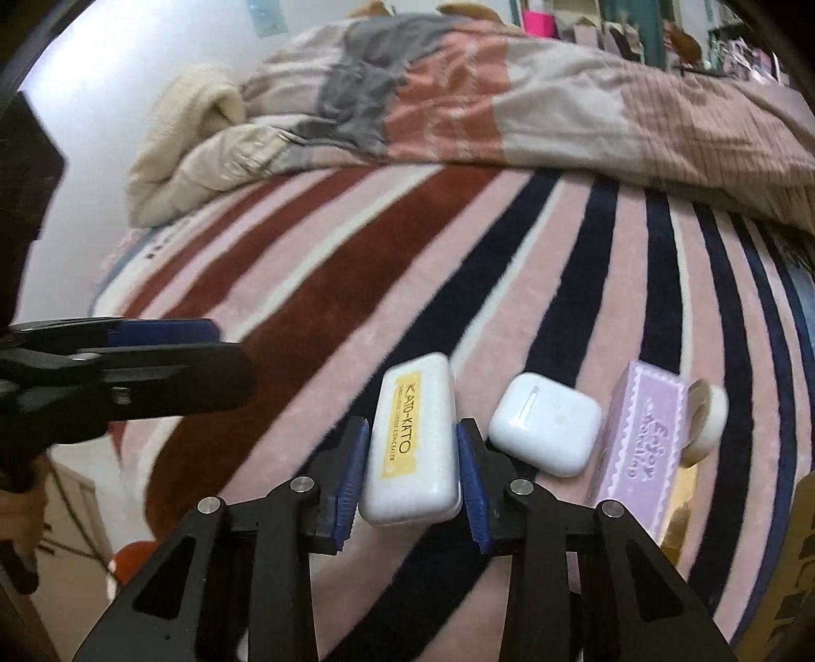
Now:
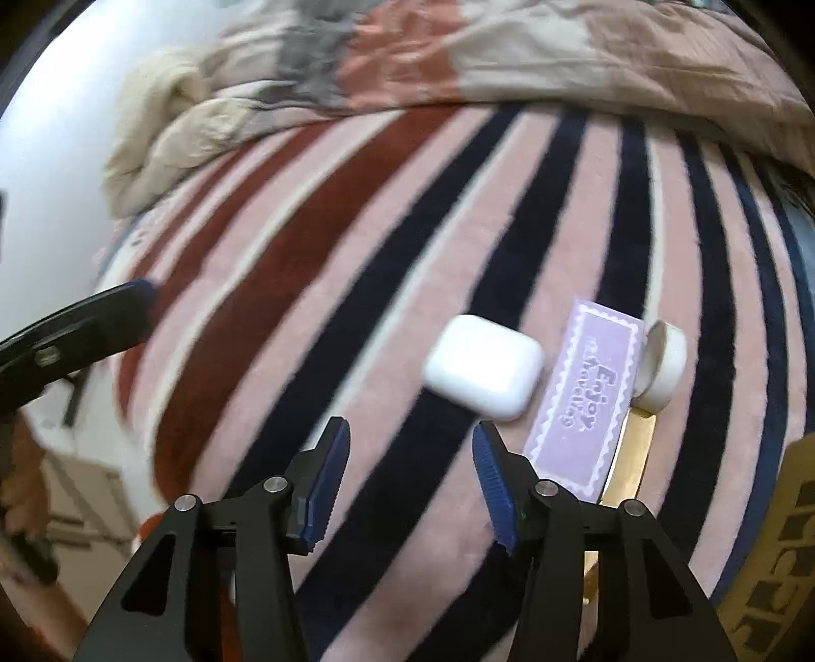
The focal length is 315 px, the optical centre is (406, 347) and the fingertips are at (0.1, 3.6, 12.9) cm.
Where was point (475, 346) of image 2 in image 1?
[540, 403]
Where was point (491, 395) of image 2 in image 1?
[556, 451]
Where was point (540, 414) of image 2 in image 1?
[608, 467]
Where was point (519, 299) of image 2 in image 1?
[576, 360]
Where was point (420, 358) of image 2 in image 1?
[484, 414]
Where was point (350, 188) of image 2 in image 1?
[396, 236]
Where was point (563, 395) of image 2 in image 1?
[628, 449]
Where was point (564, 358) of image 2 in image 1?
[626, 415]
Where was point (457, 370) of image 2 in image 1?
[524, 427]
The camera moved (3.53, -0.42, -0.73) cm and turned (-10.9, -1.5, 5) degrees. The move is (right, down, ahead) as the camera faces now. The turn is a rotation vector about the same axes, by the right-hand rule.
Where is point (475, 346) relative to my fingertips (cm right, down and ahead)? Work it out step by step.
In image 1: (540, 403)
Lens distortion: too large to triangulate
Estimated depth ≈ 13.9 cm
Right of the camera = (x - centre x) · depth / focal length = (475 - 406) · 13.9 / 315 = 3.0 cm
Down from the camera = (y - centre y) · depth / focal length = (346 - 347) · 13.9 / 315 = 0.0 cm
From the fingertips = (right, down, depth) - fingertips = (3.0, 0.0, 13.9) - (0.1, 3.6, 12.9) = (2.9, -3.6, 1.0) cm
Between the fingers? no
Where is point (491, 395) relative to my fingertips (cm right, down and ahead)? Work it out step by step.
In image 1: (556, 451)
Lens distortion: too large to triangulate
Estimated depth ≈ 13.0 cm
Right of the camera = (x - centre x) · depth / focal length = (491 - 406) · 13.0 / 315 = 3.5 cm
Down from the camera = (y - centre y) · depth / focal length = (395 - 347) · 13.0 / 315 = 2.0 cm
From the fingertips = (right, down, depth) - fingertips = (3.5, 2.0, 13.0) - (0.1, 3.6, 12.9) = (3.4, -1.6, 0.1) cm
Between the fingers? maybe
